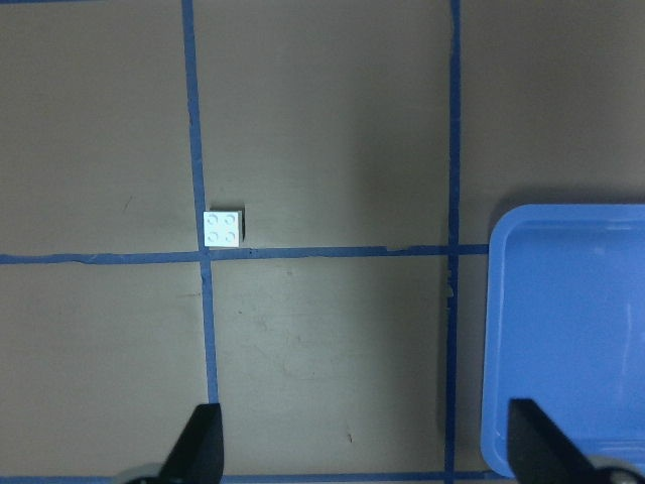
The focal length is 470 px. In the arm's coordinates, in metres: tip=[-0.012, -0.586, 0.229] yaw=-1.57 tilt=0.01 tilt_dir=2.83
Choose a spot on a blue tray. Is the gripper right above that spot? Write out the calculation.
Blue tray: pixel (565, 318)
Going straight down, the gripper lands at: (342, 278)
Error right in the picture ≈ 0.187 m
Error up in the picture ≈ -0.037 m
Picture right, in the arm's axes = (cos(yaw), sin(yaw)) = (cos(-1.57), sin(-1.57)) = (0.001, -1.000)
Picture up, in the arm's axes = (-sin(yaw), cos(yaw)) = (1.000, 0.001)
Move = error right × picture right + error up × picture up = 0.187 × (0.001, -1.000) + (-0.037) × (1.000, 0.001) = (-0.037, -0.187) m
New position = tip + move = (-0.012, -0.586) + (-0.037, -0.187) = (-0.049, -0.773) m
Length of the move = √((-0.037)² + (-0.187)²) = 0.191 m
Lined up (within 0.02 m)? 0.191 ≥ 0.02, so no
